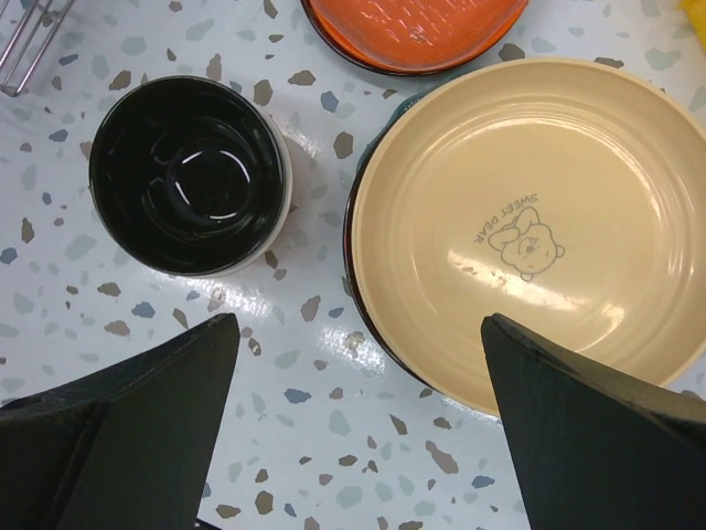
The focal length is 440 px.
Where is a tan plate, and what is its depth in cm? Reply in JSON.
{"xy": [535, 193], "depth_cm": 25.5}
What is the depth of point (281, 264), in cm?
31.8
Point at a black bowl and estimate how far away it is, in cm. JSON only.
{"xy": [190, 170], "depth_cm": 28.7}
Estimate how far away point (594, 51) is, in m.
0.288
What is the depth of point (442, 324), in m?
0.256
